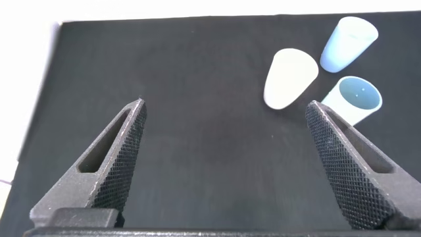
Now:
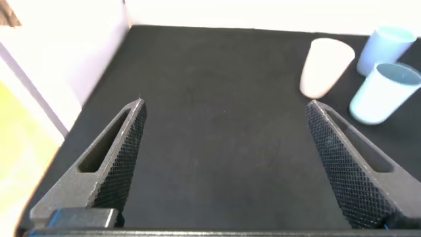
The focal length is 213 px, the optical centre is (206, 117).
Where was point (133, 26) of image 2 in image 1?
[64, 23]
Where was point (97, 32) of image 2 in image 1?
[14, 56]
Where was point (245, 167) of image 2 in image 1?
[213, 212]
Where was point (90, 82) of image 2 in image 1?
[23, 123]
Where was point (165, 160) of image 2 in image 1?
[129, 219]
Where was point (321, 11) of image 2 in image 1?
out of view
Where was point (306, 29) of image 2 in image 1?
[268, 13]
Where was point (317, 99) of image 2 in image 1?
[282, 109]
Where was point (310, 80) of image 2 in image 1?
[272, 95]
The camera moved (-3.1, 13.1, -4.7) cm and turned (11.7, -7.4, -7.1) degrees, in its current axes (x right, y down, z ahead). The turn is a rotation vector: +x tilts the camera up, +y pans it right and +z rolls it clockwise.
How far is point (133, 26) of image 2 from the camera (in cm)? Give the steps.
In image 1: (64, 23)
Lens distortion: small
Without the rotation = (64, 23) rotated by (-11.7, 7.4, 7.1) degrees = (117, 63)
Disparity in y = 63 - 26 = 37 px
Pixels from centre = 63 - 117 = -54 px
Depth = (focal length × move down - pixels from centre × move ahead) / disparity = (213 × 13.1 - (-54) × (-4.7)) / 37 = (2790.3 - 253.8) / 37 = 2536.5 / 37 = 68.6 cm
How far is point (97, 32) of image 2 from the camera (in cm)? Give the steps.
In image 1: (14, 56)
Lens distortion: small
Without the rotation = (14, 56) rotated by (-11.7, 7.4, 7.1) degrees = (71, 86)
Disparity in y = 86 - 32 = 54 px
Pixels from centre = 86 - 117 = -31 px
Depth = (focal length × move down - pixels from centre × move ahead) / disparity = (213 × 13.1 - (-31) × (-4.7)) / 54 = (2790.3 - 145.7) / 54 = 2644.6 / 54 = 49.0 cm
